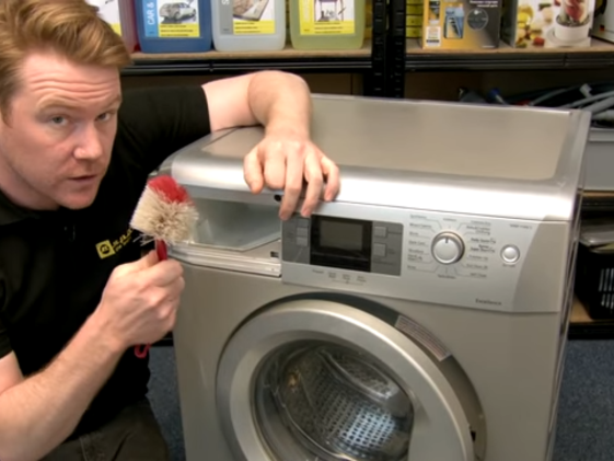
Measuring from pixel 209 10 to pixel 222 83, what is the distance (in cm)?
58

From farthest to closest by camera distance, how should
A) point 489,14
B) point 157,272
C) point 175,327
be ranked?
1. point 489,14
2. point 175,327
3. point 157,272

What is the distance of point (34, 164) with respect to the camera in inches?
42.4

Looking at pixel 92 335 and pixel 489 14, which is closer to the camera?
pixel 92 335

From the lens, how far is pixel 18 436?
3.50 ft

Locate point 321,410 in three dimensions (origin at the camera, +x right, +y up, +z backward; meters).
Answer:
(0.02, -0.31, -1.36)

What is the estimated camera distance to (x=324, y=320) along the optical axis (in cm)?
112

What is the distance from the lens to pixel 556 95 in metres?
2.21

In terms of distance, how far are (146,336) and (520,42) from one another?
131 cm

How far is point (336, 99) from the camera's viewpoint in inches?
60.4

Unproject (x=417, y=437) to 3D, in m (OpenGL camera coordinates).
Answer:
(0.16, -0.31, -1.16)

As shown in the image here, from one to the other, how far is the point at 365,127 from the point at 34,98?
0.56 meters

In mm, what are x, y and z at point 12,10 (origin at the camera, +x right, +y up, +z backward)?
(-388, 290, -1044)

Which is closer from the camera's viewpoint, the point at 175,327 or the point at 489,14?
the point at 175,327

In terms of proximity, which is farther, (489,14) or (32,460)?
(489,14)

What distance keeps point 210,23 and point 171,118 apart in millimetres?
662

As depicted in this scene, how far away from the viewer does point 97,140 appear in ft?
3.54

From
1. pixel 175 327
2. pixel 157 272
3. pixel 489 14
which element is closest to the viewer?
pixel 157 272

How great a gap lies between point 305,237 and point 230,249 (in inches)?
5.5

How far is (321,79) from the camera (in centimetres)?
239

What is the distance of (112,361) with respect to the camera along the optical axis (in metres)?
1.05

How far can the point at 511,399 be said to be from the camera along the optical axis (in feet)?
3.65

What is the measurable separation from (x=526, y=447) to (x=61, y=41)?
0.86 meters
